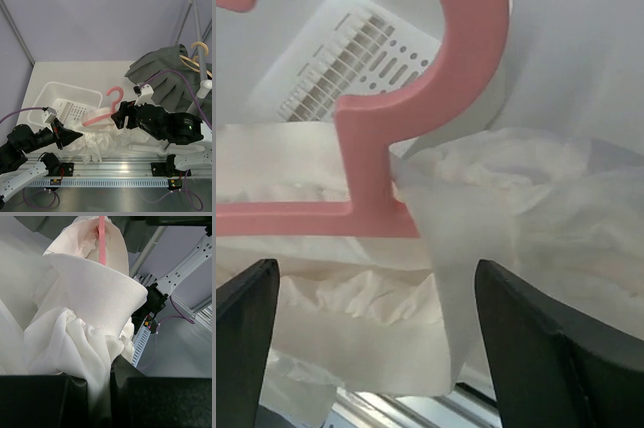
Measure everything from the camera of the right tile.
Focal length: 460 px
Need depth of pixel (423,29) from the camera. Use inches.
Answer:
21.8 in
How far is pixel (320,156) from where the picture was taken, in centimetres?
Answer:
20.6 cm
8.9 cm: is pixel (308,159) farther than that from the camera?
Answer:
yes
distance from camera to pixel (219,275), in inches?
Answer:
8.7 in
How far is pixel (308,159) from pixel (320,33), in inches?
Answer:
18.3 in
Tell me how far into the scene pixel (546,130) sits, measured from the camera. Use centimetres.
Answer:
51.6 cm
